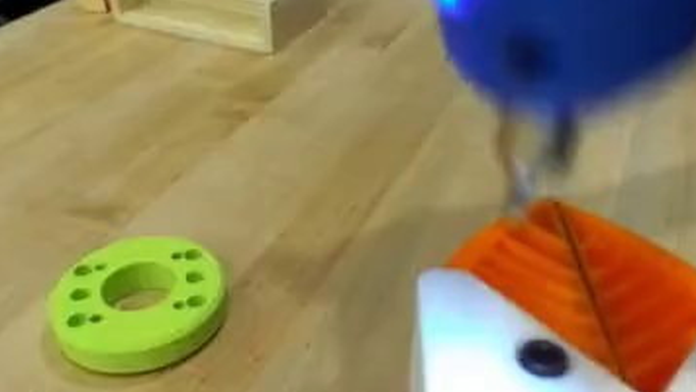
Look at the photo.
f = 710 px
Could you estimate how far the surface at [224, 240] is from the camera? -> 44.6 centimetres
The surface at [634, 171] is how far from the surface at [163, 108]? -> 36.8 centimetres
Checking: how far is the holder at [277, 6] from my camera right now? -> 65.5 centimetres
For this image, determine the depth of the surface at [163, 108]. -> 58.3 centimetres
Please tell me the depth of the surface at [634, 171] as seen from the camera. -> 50.9 centimetres
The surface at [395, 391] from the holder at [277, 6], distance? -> 41.5 centimetres
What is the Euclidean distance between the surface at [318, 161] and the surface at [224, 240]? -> 10.4 centimetres
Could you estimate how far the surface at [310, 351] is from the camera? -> 37.1 centimetres
